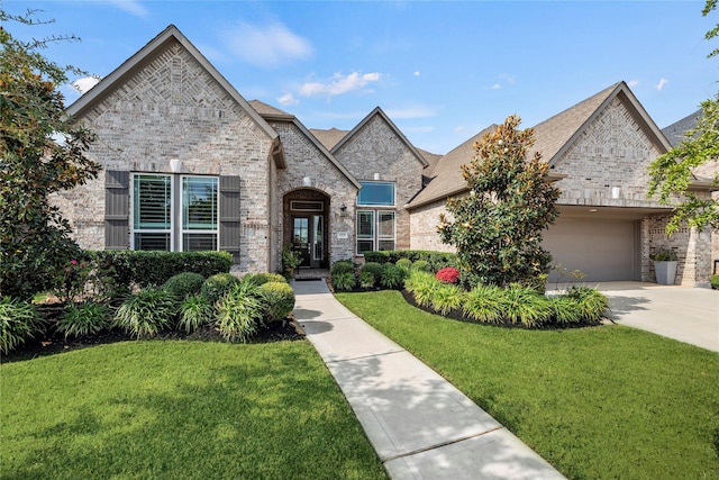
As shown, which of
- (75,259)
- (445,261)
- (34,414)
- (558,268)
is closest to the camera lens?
(34,414)

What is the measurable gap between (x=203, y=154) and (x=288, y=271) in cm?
498

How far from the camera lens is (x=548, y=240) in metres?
12.3

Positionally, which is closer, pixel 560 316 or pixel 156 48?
pixel 560 316

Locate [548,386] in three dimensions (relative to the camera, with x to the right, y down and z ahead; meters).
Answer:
(2.37, 1.83, 3.84)

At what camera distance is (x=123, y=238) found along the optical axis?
7.91 meters

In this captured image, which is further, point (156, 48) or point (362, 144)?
point (362, 144)

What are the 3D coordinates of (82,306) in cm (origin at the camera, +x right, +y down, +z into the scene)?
(-501, 120, 554)

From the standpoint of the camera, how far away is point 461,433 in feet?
9.46

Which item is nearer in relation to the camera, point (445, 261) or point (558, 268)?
point (558, 268)

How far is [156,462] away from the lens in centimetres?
245

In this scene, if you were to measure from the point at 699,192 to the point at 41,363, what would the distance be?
19.9 meters

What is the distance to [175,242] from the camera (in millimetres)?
8258

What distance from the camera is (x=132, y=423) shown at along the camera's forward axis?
9.65 ft

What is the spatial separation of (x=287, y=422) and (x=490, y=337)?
406 cm

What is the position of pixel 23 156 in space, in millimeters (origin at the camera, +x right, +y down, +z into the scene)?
(-5507, -1361, 5008)

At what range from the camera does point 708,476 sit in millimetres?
2422

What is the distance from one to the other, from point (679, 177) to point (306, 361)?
6.55 metres

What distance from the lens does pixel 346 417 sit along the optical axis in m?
3.09

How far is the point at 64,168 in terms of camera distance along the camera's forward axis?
5598 millimetres

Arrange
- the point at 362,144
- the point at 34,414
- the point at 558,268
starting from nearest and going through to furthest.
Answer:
the point at 34,414 → the point at 558,268 → the point at 362,144

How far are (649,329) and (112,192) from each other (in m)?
12.8

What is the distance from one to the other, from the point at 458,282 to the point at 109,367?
778 cm
